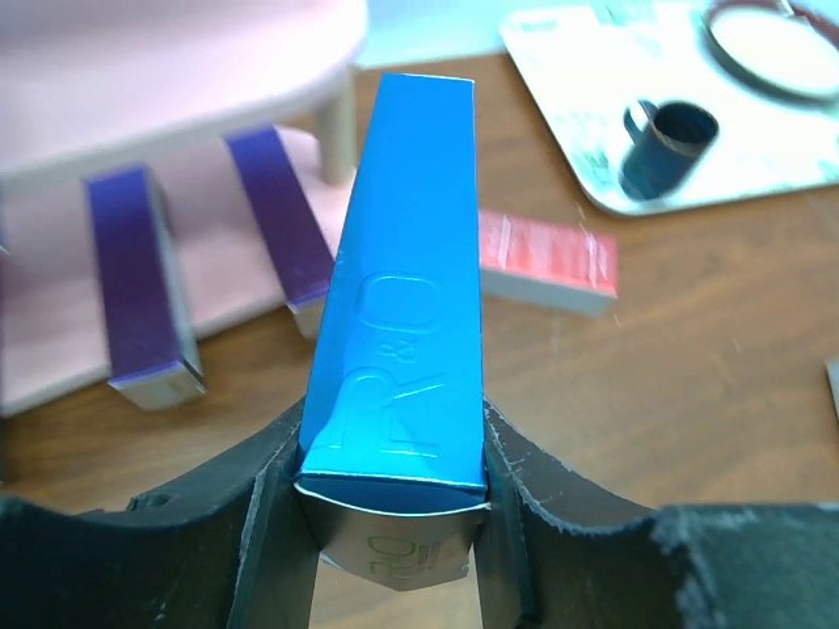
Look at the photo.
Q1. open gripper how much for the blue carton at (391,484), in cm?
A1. 3.9 cm

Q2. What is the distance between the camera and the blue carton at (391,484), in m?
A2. 0.099 m

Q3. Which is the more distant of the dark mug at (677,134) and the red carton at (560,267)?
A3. the dark mug

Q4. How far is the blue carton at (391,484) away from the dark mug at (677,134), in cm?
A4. 48.3 cm

